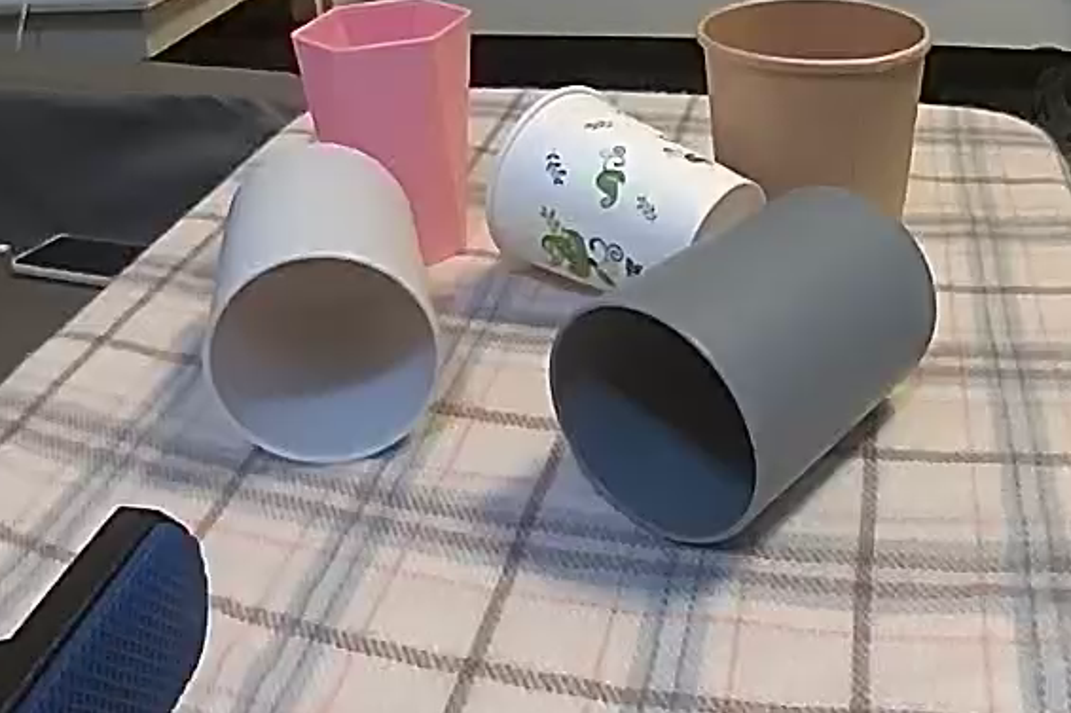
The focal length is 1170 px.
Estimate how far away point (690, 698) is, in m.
0.256
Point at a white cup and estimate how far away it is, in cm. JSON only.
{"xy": [326, 327], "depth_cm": 36.2}
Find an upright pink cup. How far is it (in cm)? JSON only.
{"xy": [387, 99], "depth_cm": 42.0}
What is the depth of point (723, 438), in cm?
34.1
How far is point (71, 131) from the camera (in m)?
0.867
